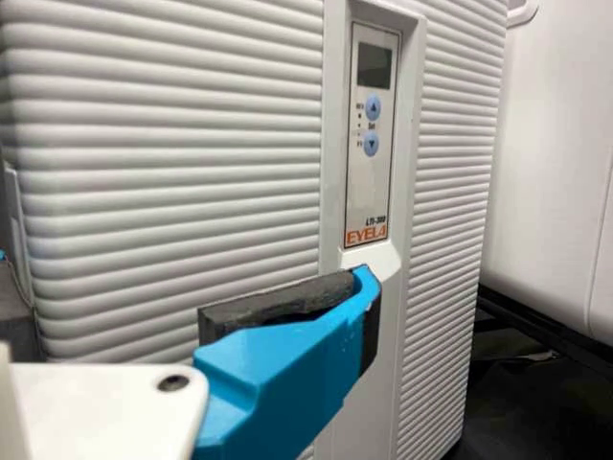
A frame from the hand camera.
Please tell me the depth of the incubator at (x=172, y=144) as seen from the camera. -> approx. 0.160 m
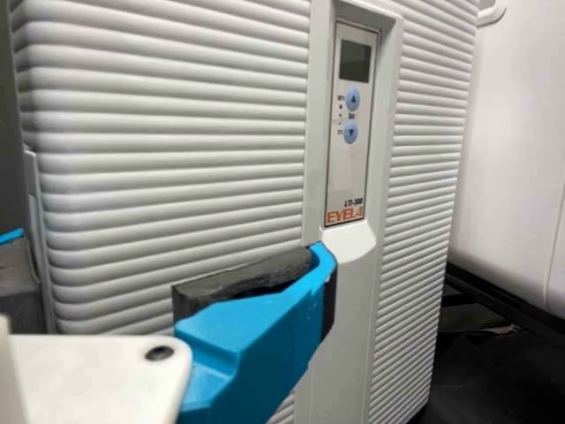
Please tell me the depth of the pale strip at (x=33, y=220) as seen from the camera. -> approx. 0.156 m
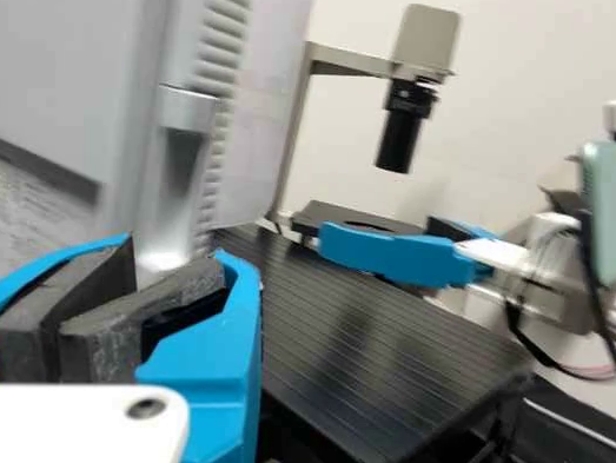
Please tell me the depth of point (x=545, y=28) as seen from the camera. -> approx. 0.676 m
